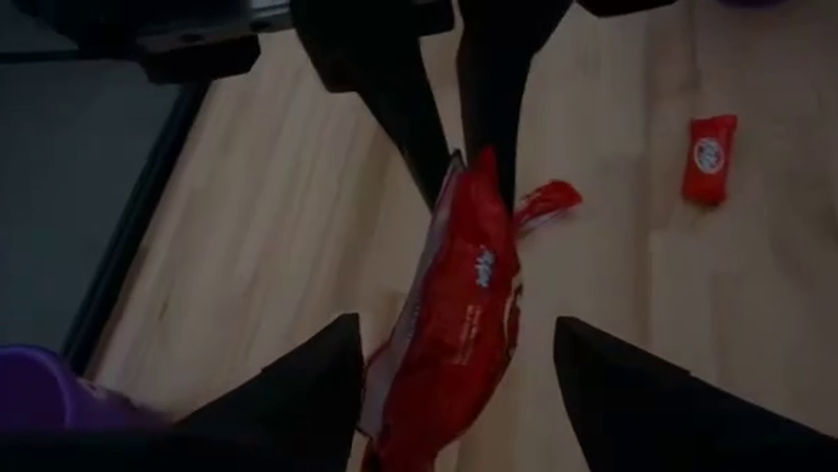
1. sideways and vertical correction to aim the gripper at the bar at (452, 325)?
Left 0.3 cm and up 0.2 cm.
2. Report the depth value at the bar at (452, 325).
About 11.3 cm.
